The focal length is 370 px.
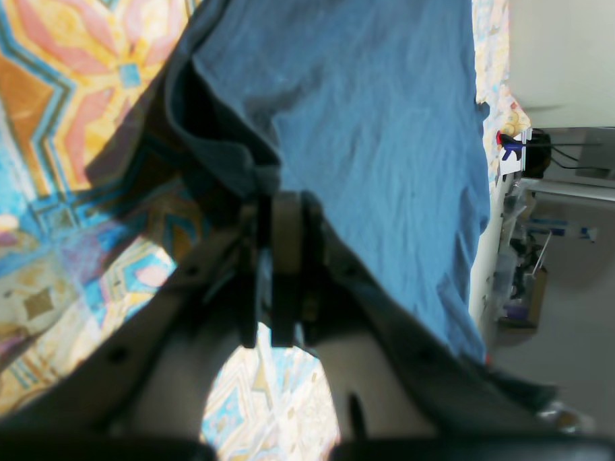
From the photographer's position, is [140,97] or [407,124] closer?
[140,97]

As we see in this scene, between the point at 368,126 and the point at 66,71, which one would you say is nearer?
the point at 66,71

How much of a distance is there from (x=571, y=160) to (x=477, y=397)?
5.622 feet

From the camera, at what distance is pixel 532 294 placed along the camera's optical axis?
1936 millimetres

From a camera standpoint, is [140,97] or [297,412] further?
[297,412]

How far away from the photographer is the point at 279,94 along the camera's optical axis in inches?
7.38

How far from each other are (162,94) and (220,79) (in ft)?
0.088

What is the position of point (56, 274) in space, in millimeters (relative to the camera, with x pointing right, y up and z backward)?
(-82, -14, -112)

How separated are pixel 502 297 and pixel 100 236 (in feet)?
5.382

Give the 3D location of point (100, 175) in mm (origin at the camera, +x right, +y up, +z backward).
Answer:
(-71, 19, -120)

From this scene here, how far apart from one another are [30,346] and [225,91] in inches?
4.69

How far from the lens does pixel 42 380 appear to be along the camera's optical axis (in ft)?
0.366

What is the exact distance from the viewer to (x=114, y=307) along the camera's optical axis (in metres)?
0.130

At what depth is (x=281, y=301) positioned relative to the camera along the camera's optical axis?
0.100 meters

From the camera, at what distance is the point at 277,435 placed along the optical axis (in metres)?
0.245

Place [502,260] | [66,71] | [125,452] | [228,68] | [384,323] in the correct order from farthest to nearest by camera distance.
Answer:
[502,260] > [228,68] > [66,71] > [384,323] > [125,452]

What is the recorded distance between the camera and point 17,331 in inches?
4.11

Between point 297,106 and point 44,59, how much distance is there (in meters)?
0.122

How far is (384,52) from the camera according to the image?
0.892 ft

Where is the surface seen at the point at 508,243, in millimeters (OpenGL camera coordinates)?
(745, -52, -1423)

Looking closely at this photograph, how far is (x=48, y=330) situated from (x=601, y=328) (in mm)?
2456

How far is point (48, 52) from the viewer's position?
0.339 feet

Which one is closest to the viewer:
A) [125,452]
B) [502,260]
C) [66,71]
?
[125,452]
